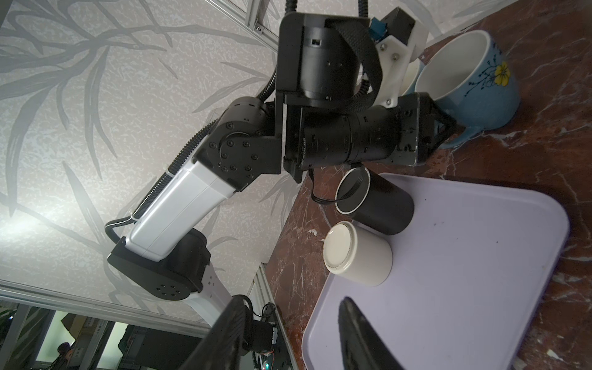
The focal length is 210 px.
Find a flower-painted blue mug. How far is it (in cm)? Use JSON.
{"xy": [467, 79], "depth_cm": 22.4}
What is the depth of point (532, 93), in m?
0.257
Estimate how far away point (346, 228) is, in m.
0.338
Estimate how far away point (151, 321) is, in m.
0.740
